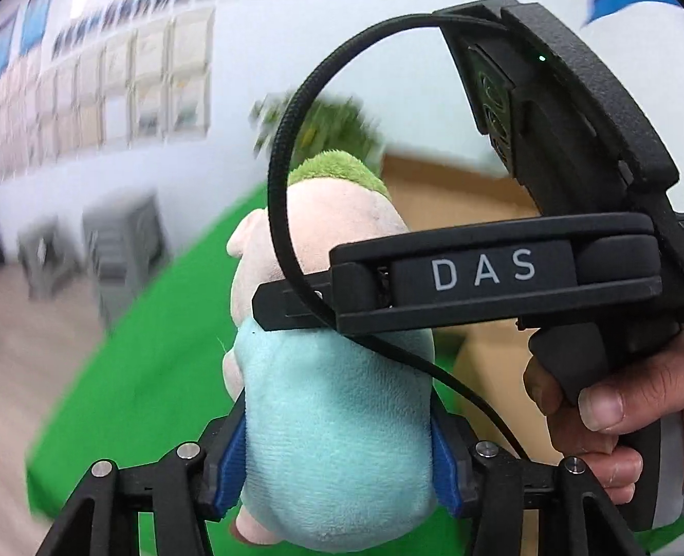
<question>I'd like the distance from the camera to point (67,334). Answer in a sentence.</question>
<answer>Point (67,334) sits 1.24 meters from the camera.</answer>
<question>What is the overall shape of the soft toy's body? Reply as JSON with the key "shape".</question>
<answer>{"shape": "rounded oval"}</answer>
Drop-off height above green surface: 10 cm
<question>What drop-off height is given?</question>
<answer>10 cm</answer>
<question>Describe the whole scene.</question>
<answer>In the foreground, blue-padded gripper fingers hold a plush toy with a pale blue body, and a hand on the right grips a black device with a cable. Behind them is a bright green surface, with a leafy plant and something tan beyond it. Further back are grey stools on the floor and a pale wall with rows of framed sheets.</answer>
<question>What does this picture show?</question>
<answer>A gripper's jaws are closed around a soft toy while a hand holds a black device marked with white letters.</answer>
